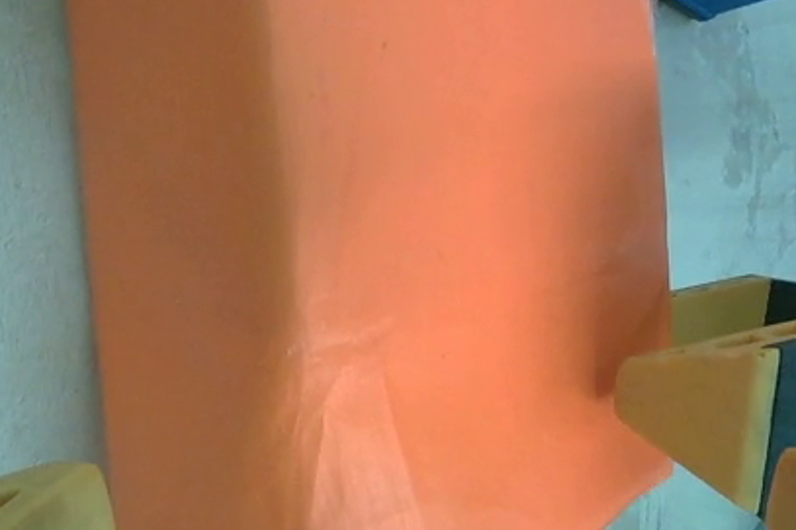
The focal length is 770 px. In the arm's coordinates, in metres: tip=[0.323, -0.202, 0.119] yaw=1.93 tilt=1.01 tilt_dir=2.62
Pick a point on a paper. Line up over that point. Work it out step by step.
Paper: at (358, 137)
Spot straight below the gripper: (50, 404)
Error right in the picture ≈ 0.023 m
Error up in the picture ≈ 0.052 m
Picture right, in the arm's axes = (cos(yaw), sin(yaw)) = (cos(1.93), sin(1.93)) = (-0.352, 0.936)
Picture up, in the arm's axes = (-sin(yaw), cos(yaw)) = (-0.936, -0.352)
Move = error right · picture right + error up · picture up = 0.023 · (-0.352, 0.936) + 0.052 · (-0.936, -0.352) = (-0.057, 0.003) m
New position = tip + move = (0.323, -0.202) + (-0.057, 0.003) = (0.266, -0.199) m
Length of the move = √((-0.057)² + 0.003²) = 0.057 m
Lined up before the move (within 0.02 m)? 0.057 ≥ 0.02, so no
